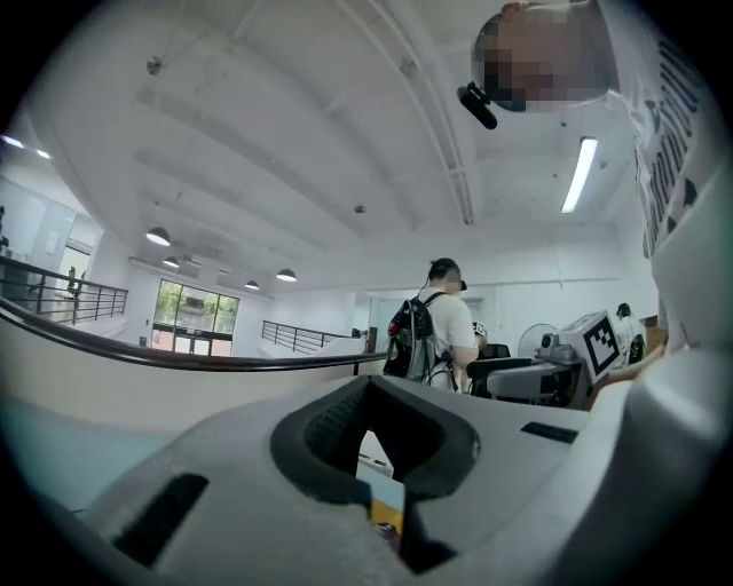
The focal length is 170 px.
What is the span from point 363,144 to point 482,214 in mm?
2497

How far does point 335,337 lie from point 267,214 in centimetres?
378.8

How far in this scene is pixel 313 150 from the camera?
231.1 cm

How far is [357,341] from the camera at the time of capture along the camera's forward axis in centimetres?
357.6

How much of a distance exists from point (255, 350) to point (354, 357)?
7.492m

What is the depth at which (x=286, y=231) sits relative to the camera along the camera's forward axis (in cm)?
438.2

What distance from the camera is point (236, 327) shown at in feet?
19.792

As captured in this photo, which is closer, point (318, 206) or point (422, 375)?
point (422, 375)

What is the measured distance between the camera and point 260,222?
4069mm

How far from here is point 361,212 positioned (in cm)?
251.4

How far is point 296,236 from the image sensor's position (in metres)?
4.597

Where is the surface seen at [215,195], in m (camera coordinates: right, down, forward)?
(-3.434, -2.184, 2.946)

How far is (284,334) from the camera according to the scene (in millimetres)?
6065

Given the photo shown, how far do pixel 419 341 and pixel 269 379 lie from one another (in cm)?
71.5

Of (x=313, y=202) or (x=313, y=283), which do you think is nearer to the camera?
(x=313, y=202)

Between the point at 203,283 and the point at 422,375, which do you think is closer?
the point at 422,375

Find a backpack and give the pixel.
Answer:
[408,339]

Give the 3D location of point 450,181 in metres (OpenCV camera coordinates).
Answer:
(1.300, -1.637, 2.202)
